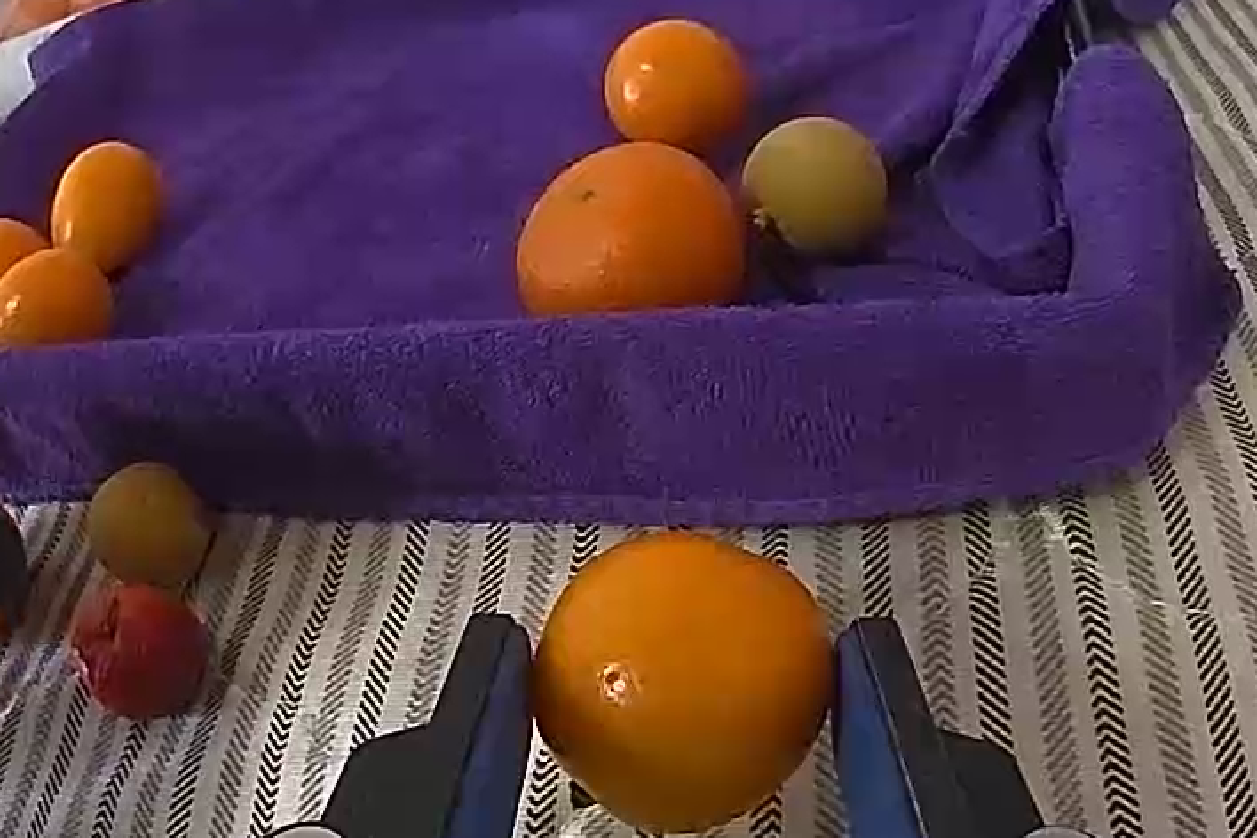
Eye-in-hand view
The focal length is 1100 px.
1. Would you mind estimating how wide the yellow-green round fruit located at (814, 181) is? Reply in plain English.
I'd estimate 28mm.
2. The purple towel located at (359, 118) is how far from the camera? Reply in plain English.
It's roughly 307mm from the lens.
3. Measure how far the purple towel located at (359, 118) and the yellow-green round fruit located at (814, 181) are from each other. Reply in plain English.
Estimated: 169mm.
4. Tell me the distance from the camera to the yellow-green round fruit located at (814, 181). Reply in plain English.
Its depth is about 193mm.
